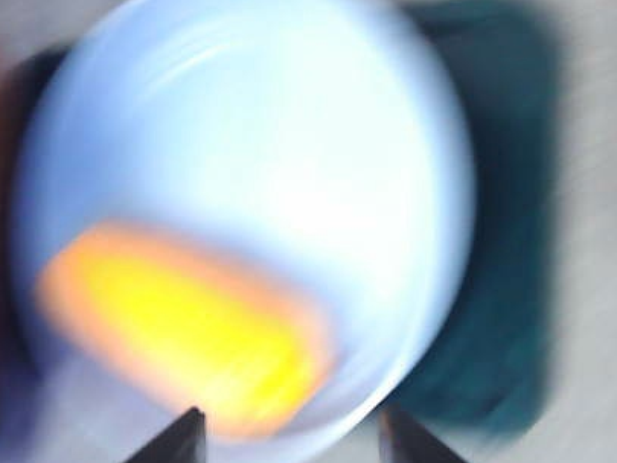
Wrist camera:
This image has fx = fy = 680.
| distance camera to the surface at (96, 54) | 11.9 in. |
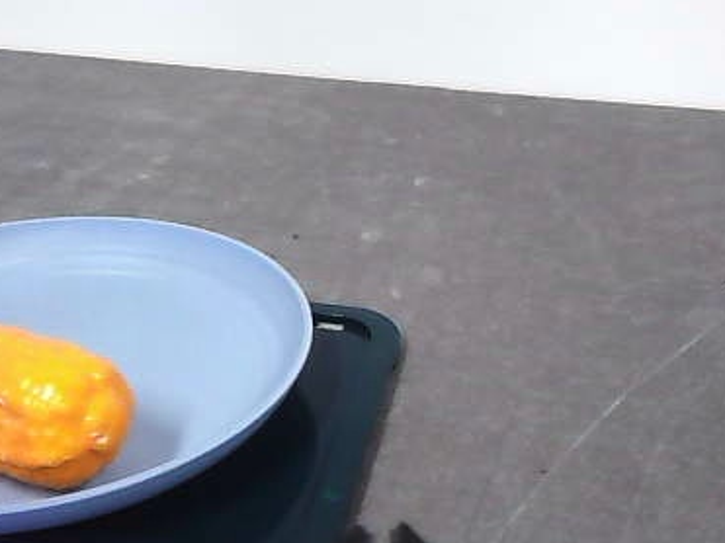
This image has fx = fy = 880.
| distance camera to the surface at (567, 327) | 16.0 in. |
